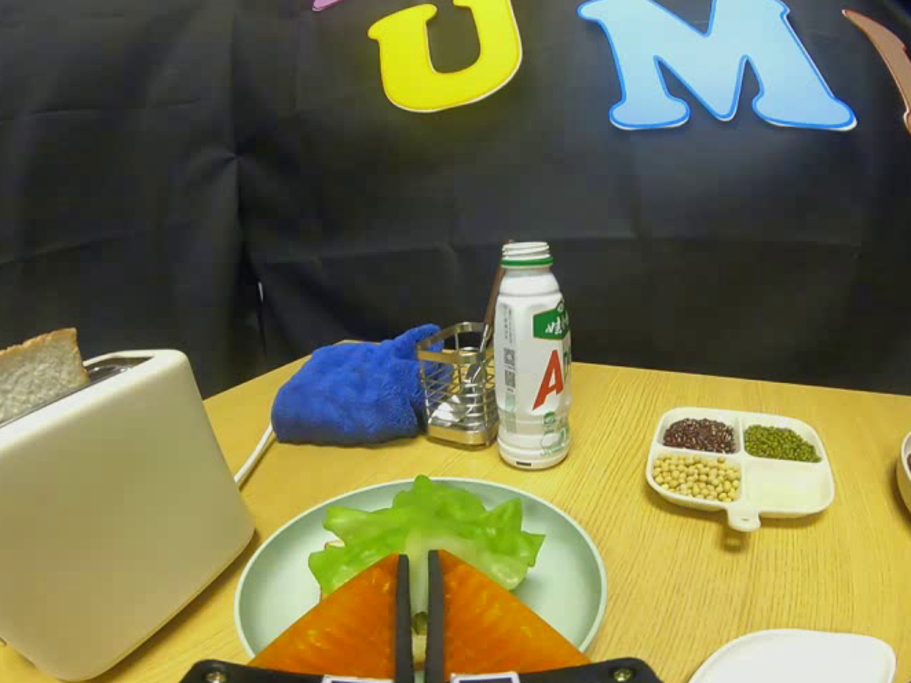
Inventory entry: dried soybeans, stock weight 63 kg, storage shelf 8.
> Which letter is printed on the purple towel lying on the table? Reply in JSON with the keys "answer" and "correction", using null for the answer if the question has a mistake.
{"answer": null, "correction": "The towel on the table is blue, not purple, and no letter is visible on it."}
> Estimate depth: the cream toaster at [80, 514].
17.0 cm
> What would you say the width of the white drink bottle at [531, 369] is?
6.2 cm
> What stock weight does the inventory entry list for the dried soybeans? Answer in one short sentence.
The listed stock weight is 63 kg.
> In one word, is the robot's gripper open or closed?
Closed
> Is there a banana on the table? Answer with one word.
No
